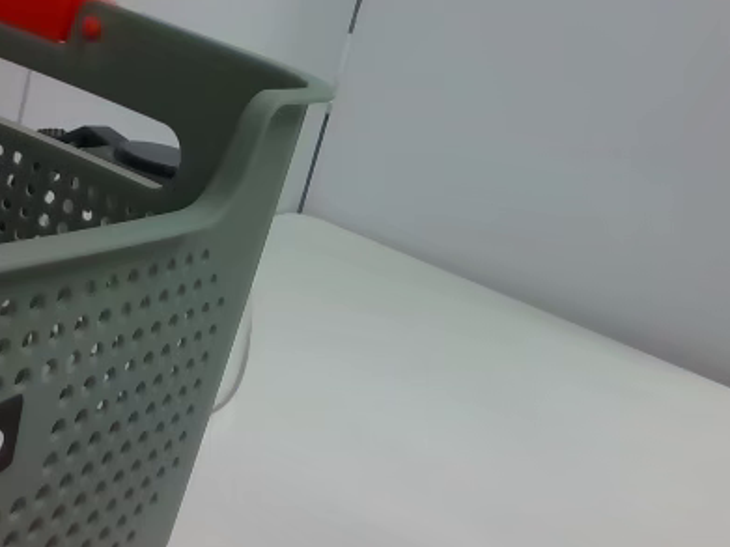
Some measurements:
What depth would a depth sensor at the camera report for the surface at (338,516)? (Unit: centimeters) -> 52.0
Please compute the straight-line distance between the surface at (223,497) and the surface at (210,56). (Unit: centimeters) -> 19.8
If I'm looking through this camera, how far away is the surface at (210,56)? (Unit: centimeters) -> 42.5
Is the distance from the camera to the surface at (148,546) smaller than the distance from the camera to the surface at (223,497)? -> Yep
